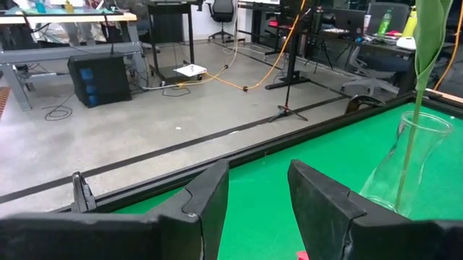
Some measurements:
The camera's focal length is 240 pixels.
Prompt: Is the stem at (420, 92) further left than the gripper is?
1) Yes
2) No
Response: 2

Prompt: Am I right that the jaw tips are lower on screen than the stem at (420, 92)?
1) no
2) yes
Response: 2

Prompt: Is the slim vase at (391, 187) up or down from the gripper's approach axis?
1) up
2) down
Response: 2

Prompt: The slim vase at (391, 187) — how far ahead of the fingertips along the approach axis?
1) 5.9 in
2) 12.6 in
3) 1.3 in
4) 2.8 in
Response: 1

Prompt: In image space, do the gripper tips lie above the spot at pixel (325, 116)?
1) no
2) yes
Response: 1

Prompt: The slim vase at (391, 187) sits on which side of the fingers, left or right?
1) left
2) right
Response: 2

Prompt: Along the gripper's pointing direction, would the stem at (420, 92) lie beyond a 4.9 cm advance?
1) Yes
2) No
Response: 1

